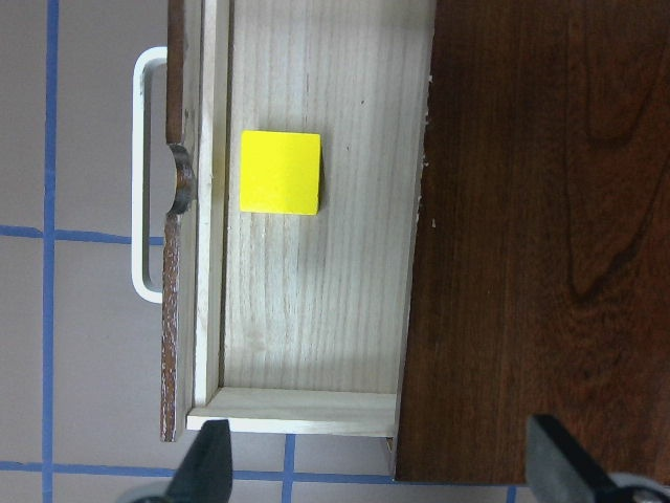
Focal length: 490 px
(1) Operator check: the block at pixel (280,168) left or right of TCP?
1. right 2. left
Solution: 2. left
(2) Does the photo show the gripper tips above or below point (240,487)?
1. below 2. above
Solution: 2. above
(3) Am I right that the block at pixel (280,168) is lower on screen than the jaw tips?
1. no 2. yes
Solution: 1. no
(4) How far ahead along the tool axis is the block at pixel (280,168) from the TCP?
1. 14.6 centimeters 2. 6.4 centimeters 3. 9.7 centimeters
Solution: 1. 14.6 centimeters
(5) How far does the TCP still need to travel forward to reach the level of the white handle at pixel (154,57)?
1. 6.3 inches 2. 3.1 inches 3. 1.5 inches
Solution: 1. 6.3 inches
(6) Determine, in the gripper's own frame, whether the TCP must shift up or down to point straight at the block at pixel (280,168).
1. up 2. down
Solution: 1. up
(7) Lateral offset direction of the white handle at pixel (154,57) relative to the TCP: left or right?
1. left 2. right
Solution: 1. left
